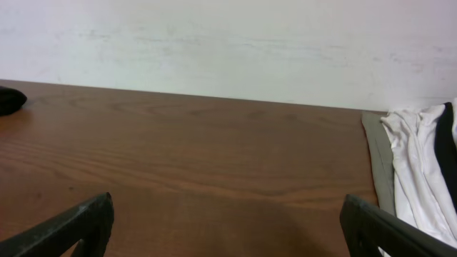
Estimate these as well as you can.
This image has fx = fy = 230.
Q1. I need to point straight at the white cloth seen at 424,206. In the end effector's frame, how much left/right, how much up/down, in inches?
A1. right by 9.7, down by 5.5

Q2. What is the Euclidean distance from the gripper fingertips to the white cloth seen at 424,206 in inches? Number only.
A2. 12.7

